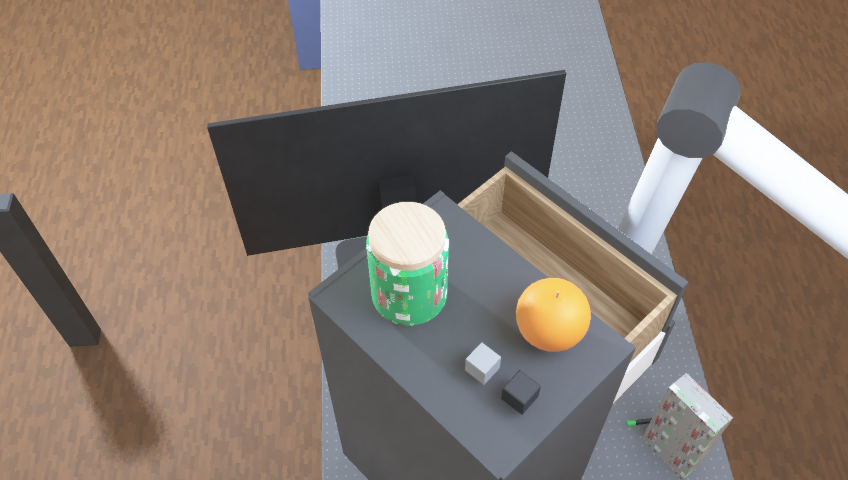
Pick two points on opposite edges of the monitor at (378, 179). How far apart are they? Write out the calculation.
Real size: about 50.9 cm
Opposite edges: (230, 202), (551, 154)
Size in the image = sqrt((551 - 230)^2 + (202 - 154)^2) = 325 px
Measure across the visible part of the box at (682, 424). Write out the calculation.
Real size: about 9.3 cm
Opposite edges: (660, 403), (709, 450)
Size in the image = sqrt((709 - 660)^2 + (450 - 403)^2) = 68 px
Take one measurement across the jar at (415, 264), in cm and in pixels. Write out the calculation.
Real size: about 8.1 cm
Opposite edges: (368, 264), (447, 264)
Size in the image = 447 - 368 = 79 px
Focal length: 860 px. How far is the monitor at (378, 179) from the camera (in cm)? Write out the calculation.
Distance from the camera = focal length * real size / size in the image = 860 * 50.9 / 325 = 134.7 cm
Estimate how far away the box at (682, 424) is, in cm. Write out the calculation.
Distance from the camera = focal length * real size / size in the image = 860 * 9.3 / 68 = 117.6 cm
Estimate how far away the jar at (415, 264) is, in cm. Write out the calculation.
Distance from the camera = focal length * real size / size in the image = 860 * 8.1 / 79 = 88.2 cm
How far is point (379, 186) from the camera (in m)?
1.340
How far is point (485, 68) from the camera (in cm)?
188.3
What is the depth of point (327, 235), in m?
1.441
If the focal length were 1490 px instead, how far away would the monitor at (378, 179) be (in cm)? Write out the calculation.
Distance from the camera = focal length * real size / size in the image = 1490 * 50.9 / 325 = 233.4 cm
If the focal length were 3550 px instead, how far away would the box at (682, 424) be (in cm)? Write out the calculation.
Distance from the camera = focal length * real size / size in the image = 3550 * 9.3 / 68 = 485.5 cm
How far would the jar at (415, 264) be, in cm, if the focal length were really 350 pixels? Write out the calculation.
Distance from the camera = focal length * real size / size in the image = 350 * 8.1 / 79 = 35.9 cm
